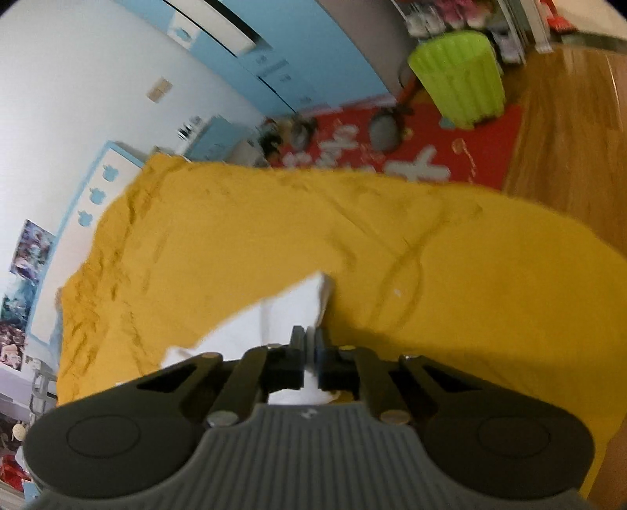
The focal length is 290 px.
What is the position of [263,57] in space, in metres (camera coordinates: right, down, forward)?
(-0.240, -1.055, 1.216)

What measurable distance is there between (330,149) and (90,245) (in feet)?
5.27

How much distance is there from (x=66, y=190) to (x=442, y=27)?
2.23m

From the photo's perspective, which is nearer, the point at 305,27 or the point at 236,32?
the point at 305,27

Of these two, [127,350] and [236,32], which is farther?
[236,32]

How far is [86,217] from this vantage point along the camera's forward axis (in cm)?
146.9

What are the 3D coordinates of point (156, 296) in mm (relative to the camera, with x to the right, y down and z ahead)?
(-283, 58, 485)

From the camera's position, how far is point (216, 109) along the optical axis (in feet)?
5.79

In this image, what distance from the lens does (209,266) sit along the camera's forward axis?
0.38 metres

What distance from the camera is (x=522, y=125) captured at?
2.329 ft

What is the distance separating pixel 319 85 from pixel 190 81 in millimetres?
995

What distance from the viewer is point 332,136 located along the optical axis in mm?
1379

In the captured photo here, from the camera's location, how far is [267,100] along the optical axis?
5.473 ft

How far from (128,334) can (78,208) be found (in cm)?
151.4

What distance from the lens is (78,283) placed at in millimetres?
1231

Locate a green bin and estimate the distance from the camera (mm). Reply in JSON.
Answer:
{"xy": [458, 79], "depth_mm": 683}

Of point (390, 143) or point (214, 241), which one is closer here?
point (214, 241)

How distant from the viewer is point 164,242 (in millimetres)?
615

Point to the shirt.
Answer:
[290,309]
